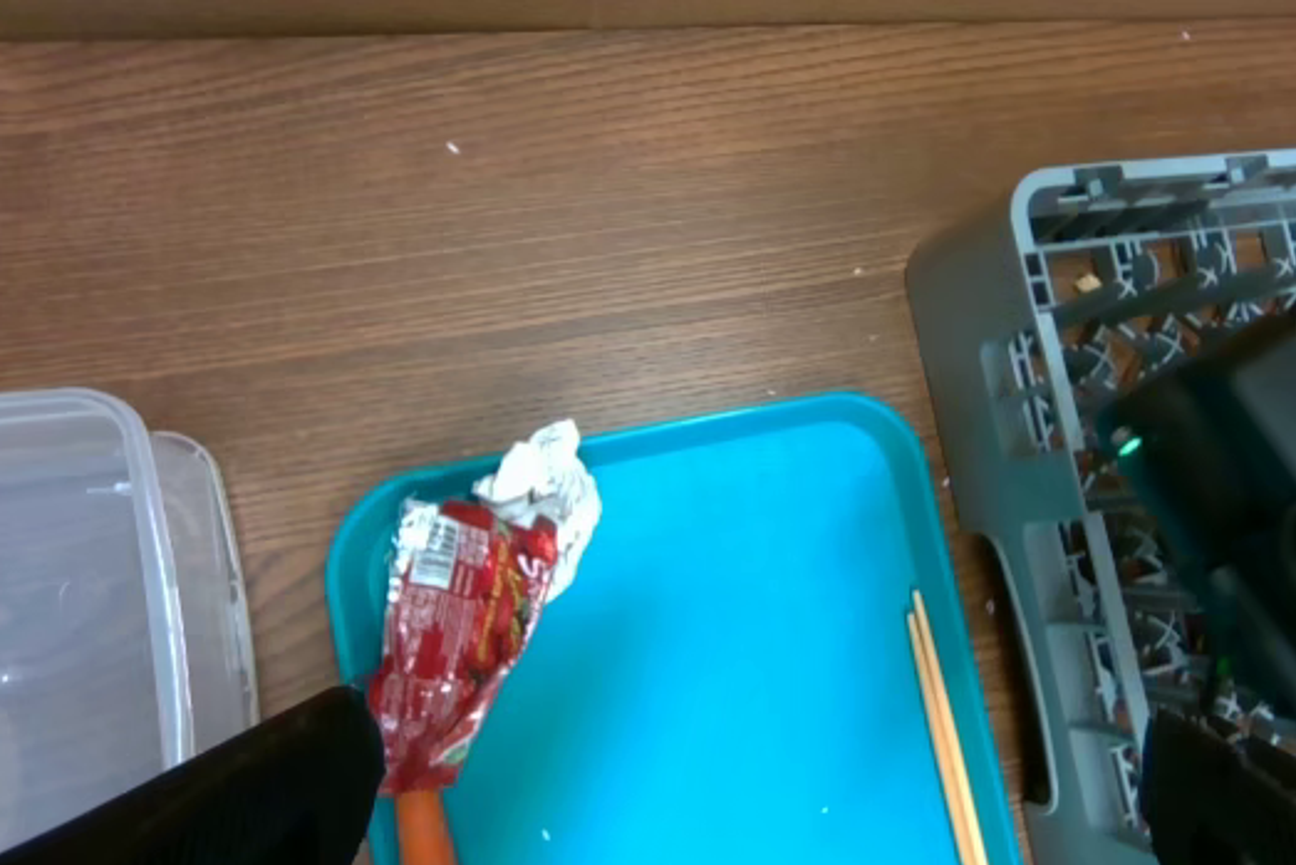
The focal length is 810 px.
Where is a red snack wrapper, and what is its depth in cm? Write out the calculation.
Pixel: (472, 568)
Edge pixels: (431, 790), (484, 507)
Apparent size = sqrt((484 - 431)^2 + (790 - 507)^2) = 288 px
Real size: about 12.6 cm
Depth = focal length * real size / apparent size = 810 * 12.6 / 288 = 35.4 cm
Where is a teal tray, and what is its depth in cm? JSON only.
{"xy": [702, 757], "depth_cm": 40.5}
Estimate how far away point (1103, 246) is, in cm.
49.3
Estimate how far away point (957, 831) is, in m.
0.434
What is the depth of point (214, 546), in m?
0.348
